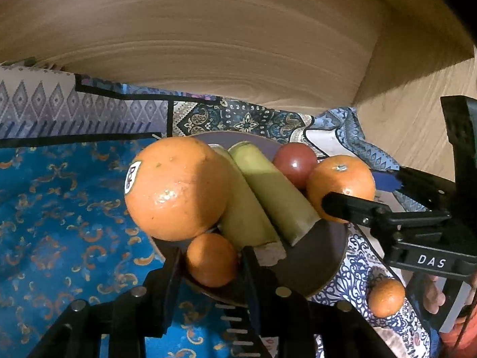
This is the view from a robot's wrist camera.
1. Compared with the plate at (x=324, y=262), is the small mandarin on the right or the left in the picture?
left
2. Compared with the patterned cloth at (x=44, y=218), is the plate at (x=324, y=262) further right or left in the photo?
right
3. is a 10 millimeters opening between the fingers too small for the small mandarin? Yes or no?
yes
